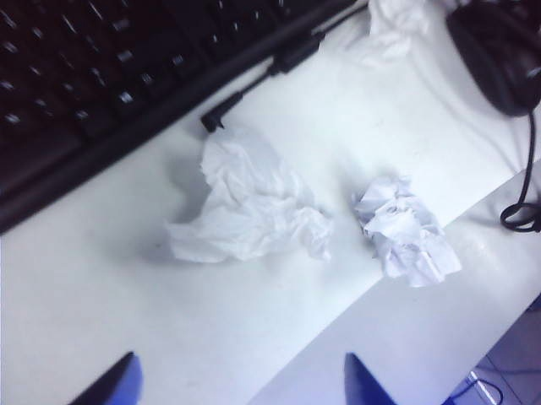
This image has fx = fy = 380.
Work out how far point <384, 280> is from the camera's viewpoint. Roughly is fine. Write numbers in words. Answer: Thirty-five centimetres.
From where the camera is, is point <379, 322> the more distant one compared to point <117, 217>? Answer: Yep.
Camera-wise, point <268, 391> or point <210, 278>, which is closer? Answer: Point <210, 278>.
